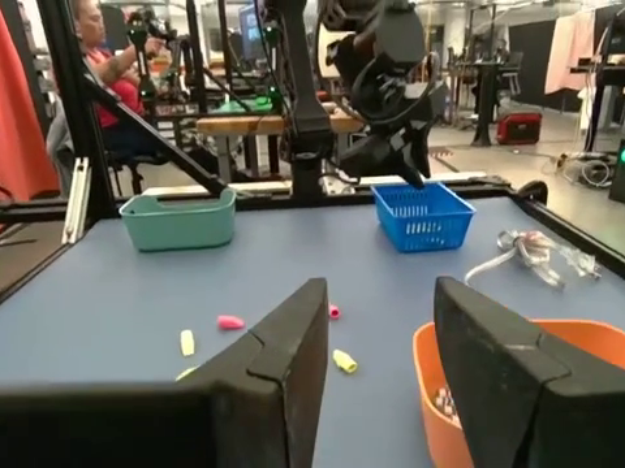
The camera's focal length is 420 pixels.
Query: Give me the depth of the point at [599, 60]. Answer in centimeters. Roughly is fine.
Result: Looks like 338 cm.
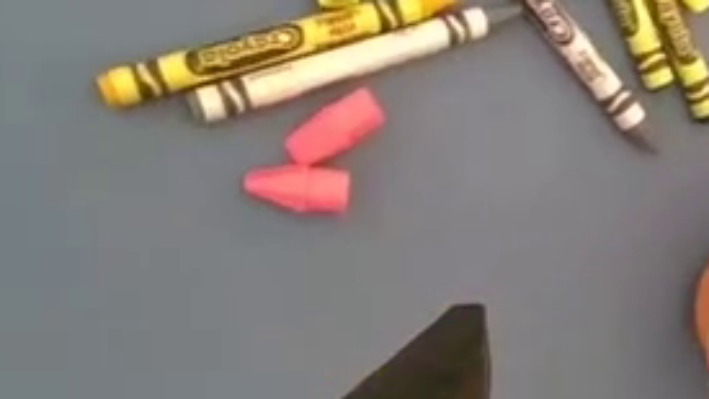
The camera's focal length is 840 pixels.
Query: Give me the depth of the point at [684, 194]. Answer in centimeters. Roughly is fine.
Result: Looks like 25 cm.
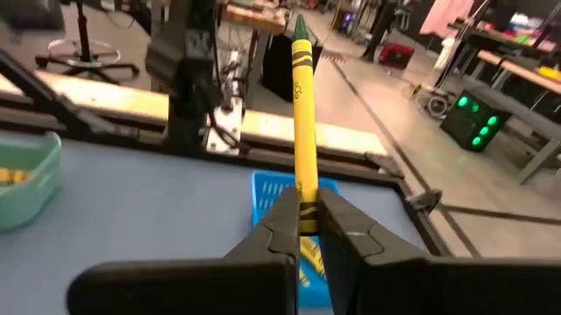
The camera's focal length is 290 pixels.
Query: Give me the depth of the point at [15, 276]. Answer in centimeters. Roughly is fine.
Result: Looks like 25 cm.
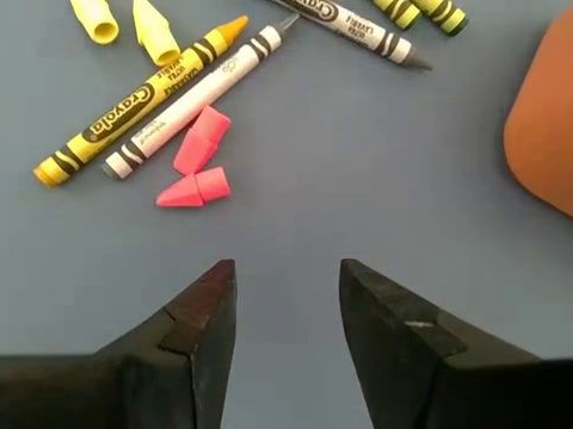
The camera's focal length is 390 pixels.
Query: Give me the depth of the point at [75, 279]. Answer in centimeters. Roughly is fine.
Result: Looks like 13 cm.
